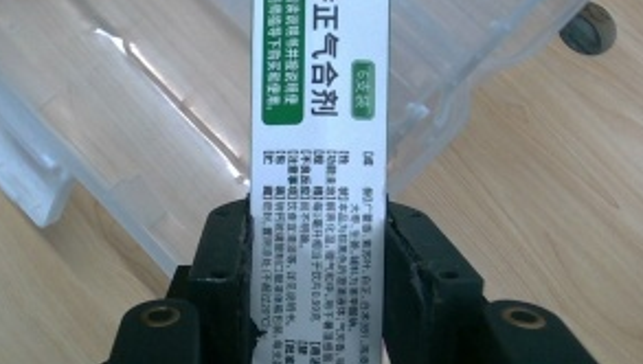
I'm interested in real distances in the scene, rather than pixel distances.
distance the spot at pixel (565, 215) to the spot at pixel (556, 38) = 5.8 inches
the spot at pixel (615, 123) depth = 15.6 inches
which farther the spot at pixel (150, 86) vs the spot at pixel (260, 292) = The spot at pixel (150, 86)
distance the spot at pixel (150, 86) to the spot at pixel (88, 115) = 1.9 inches
